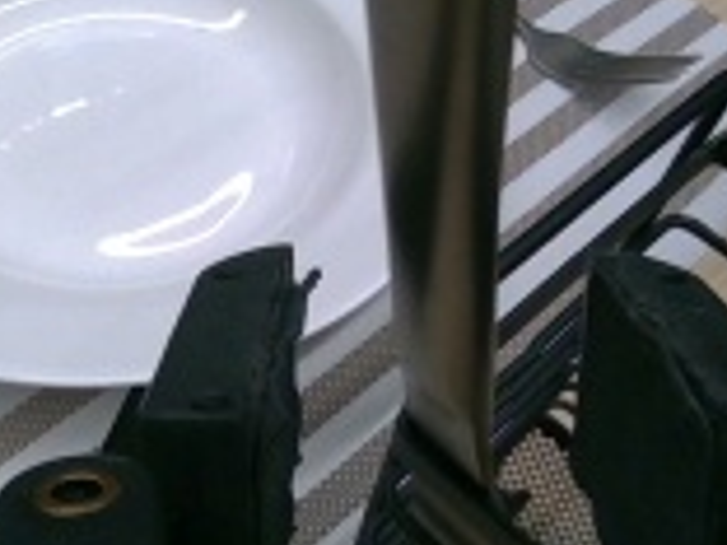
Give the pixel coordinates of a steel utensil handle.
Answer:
(445, 76)

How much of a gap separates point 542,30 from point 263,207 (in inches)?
5.50

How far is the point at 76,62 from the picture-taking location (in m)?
0.328

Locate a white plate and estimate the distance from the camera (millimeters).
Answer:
(48, 95), 319 millimeters

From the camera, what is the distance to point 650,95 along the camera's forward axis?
0.365m

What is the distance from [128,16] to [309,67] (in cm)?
6.6

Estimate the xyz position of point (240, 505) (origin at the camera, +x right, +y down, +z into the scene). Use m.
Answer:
(-0.009, 0.018, 0.076)

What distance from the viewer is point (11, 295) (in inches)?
9.98

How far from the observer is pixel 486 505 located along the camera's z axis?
126 millimetres

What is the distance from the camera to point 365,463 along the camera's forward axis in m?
0.265

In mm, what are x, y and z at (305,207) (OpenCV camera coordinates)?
(-17, -19, 295)

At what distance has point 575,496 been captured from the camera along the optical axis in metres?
0.267

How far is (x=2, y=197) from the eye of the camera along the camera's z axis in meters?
0.293

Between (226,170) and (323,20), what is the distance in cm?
6.2

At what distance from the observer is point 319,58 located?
33.0 centimetres

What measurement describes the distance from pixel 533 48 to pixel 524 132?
41 millimetres
